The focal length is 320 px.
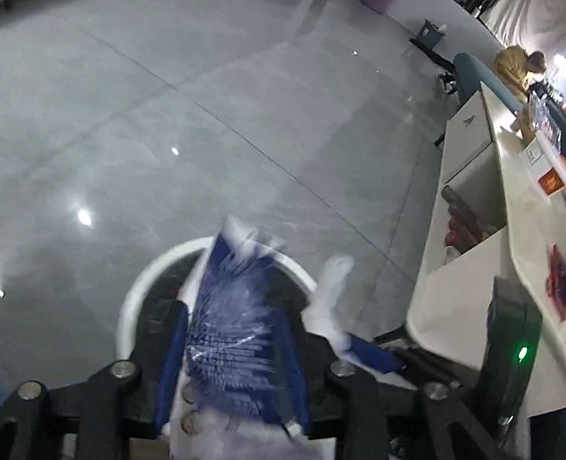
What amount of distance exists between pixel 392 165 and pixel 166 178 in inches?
32.45

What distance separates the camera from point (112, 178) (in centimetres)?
62.8

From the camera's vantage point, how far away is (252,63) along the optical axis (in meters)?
1.094

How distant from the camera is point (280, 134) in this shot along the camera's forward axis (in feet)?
3.067

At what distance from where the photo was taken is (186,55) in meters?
0.965

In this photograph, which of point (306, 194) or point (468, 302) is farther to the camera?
point (306, 194)

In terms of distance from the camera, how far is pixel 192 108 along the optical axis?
0.836m

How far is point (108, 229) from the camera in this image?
572 mm

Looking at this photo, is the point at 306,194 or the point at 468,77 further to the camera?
the point at 468,77

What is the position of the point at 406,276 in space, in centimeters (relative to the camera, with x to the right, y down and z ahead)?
(36.7, 13.4, 88.2)

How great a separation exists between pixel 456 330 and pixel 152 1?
5.441 feet

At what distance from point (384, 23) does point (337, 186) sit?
2.705 meters

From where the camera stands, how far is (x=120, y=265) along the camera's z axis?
0.551 m

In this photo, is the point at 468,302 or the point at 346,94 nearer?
the point at 468,302

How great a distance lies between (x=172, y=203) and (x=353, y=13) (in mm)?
2606

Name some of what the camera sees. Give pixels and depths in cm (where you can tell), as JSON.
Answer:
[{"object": "white bin", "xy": [134, 297], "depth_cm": 29.5}, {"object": "blurred blue carton", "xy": [232, 323]}]

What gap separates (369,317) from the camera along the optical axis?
75.2 centimetres

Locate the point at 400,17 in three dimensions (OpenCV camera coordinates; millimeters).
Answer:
(1458, -2382, 2876)
